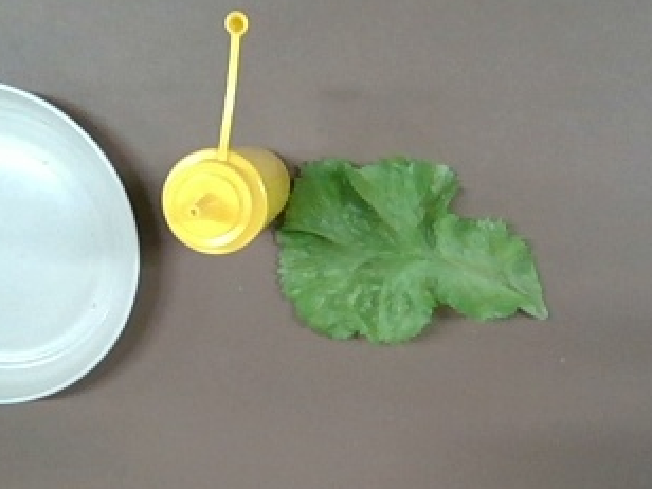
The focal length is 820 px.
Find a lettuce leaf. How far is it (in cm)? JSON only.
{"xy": [377, 252], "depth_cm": 49.8}
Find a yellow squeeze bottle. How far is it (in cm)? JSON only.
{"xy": [223, 191], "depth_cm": 35.4}
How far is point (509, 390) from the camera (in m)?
0.523
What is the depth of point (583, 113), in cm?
48.3
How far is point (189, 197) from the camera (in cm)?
35.5
